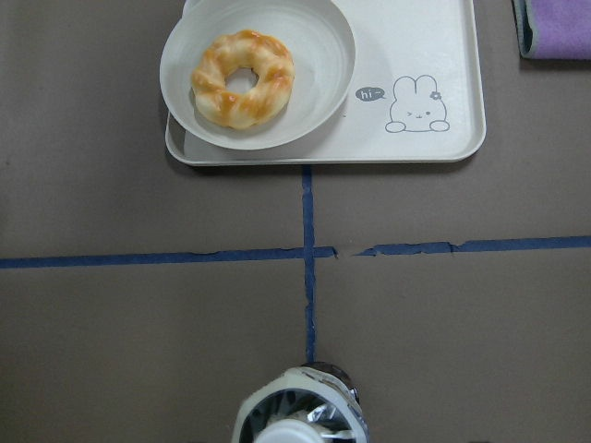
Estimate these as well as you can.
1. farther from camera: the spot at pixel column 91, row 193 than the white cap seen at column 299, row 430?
yes
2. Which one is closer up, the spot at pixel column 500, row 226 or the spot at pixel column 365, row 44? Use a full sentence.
The nearer one is the spot at pixel column 500, row 226.
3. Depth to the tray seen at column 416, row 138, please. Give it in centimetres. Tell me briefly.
Close to 40.9 centimetres.
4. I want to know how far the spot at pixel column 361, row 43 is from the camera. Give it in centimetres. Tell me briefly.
Depth: 44.8 centimetres.
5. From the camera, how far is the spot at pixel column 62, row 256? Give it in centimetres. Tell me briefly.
I'd estimate 41.9 centimetres.
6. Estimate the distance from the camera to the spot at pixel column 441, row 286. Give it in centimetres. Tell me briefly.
Maybe 37.0 centimetres.
